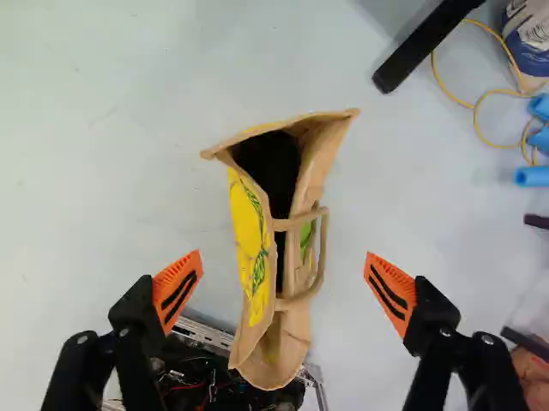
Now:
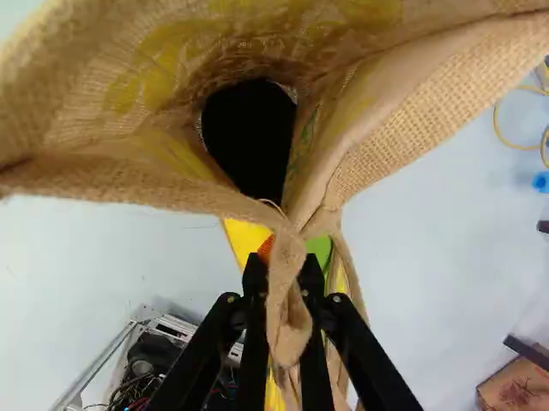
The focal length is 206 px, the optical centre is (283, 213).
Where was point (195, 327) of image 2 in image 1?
[203, 326]
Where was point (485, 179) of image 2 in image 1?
[469, 177]
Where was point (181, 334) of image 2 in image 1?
[189, 332]
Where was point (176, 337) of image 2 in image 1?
[185, 335]
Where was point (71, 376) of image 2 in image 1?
hidden
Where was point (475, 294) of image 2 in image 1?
[469, 287]
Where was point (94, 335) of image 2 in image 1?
hidden
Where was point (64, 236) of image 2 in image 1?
[79, 243]
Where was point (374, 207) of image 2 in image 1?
[367, 207]
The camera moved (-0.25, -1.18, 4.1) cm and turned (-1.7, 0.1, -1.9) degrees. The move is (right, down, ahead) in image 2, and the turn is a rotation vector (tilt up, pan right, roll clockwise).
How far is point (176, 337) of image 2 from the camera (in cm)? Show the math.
In image 1: (185, 335)
Lens distortion: small
With the camera's turn undone = (185, 335) rotated by (1.7, -0.1, 1.9) degrees = (182, 324)
Parallax in y = 324 - 337 = -13 px
Pixels from centre = 324 - 213 = 111 px
Depth = (focal length × move down - pixels from centre × move ahead) / parallax = (206 × (-1.18) - 111 × 4.1) / (-13) = (-243.08 - 455.1) / (-13) = -698.18 / (-13) = 53.7 cm
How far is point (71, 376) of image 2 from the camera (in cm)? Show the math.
In image 1: hidden, so can't triangulate
Depth ≈ 64.5 cm
